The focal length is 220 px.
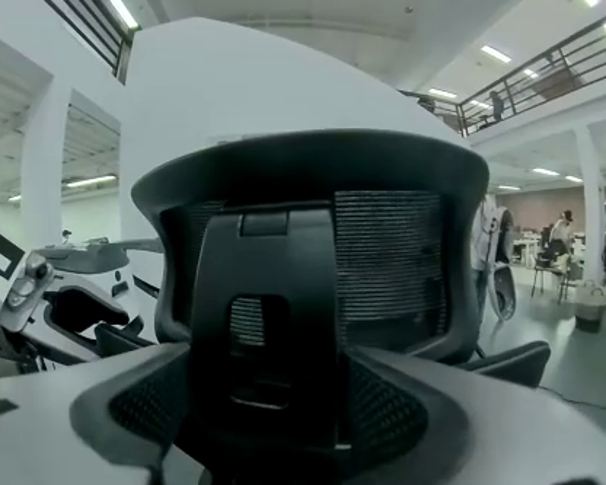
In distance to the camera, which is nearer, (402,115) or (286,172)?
(286,172)

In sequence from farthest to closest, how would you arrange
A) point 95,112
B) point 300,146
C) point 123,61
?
point 123,61, point 95,112, point 300,146

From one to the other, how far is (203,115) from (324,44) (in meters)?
5.133

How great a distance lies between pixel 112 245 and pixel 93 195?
4.281 meters

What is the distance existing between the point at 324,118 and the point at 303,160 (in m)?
2.095

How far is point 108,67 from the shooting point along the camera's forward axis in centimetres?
143.6

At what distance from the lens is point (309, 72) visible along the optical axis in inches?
73.95

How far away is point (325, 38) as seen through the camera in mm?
4374

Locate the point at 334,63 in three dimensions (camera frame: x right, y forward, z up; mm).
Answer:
(392, 1965, 1890)

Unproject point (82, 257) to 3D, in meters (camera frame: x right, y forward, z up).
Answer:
(-0.917, 0.647, -0.066)

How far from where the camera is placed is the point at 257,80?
1767 millimetres

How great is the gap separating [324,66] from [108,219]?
4534 mm

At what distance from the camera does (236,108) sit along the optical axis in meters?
1.747

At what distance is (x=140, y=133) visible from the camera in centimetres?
170.6

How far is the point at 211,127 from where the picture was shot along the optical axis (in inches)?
68.31

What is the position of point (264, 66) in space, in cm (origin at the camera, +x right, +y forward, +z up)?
(-32.3, 178.2, 173.2)

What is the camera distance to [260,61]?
1776 millimetres

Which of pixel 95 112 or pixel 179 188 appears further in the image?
pixel 95 112

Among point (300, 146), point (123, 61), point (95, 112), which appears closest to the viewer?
point (300, 146)

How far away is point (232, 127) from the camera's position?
68.96 inches

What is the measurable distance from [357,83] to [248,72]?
3.691 feet

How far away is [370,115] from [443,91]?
647.5 cm

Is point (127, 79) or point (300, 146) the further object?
point (127, 79)
